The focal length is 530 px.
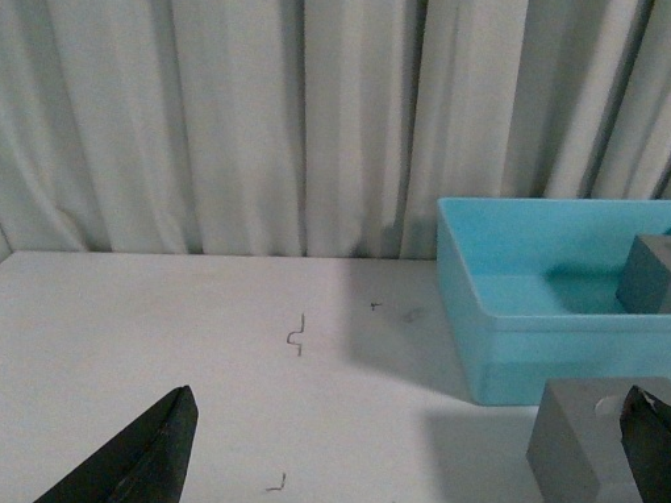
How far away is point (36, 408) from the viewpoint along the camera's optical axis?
45.2cm

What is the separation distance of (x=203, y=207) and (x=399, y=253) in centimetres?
25.1

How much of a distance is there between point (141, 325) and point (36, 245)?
246 mm

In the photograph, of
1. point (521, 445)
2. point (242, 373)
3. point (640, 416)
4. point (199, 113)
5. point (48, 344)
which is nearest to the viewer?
point (640, 416)

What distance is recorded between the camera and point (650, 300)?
52.6cm

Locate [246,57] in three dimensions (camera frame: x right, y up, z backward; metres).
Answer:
(-0.089, 0.195, -0.543)

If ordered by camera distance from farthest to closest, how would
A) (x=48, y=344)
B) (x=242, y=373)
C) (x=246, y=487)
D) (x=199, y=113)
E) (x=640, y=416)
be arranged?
1. (x=199, y=113)
2. (x=48, y=344)
3. (x=242, y=373)
4. (x=246, y=487)
5. (x=640, y=416)

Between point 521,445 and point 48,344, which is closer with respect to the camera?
point 521,445

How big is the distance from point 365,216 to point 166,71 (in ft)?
0.896

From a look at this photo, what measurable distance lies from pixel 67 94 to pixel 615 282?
2.186 feet

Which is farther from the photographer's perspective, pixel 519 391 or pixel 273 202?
pixel 273 202

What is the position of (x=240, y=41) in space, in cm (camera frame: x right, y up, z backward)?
(-9.5, 20.8, -53.5)

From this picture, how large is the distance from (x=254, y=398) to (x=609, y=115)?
0.494 meters

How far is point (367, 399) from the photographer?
0.458 meters

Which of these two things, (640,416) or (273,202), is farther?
(273,202)

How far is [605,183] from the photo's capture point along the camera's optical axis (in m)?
0.618

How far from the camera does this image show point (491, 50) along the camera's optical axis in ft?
1.749

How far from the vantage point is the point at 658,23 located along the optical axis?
52.7cm

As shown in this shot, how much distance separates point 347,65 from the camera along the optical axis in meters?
0.543

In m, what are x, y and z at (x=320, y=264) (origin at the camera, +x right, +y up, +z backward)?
(-0.019, -0.017, -0.670)

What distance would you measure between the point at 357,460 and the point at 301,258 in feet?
1.066

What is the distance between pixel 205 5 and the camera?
0.516m

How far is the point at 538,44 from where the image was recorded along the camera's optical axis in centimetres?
54.9
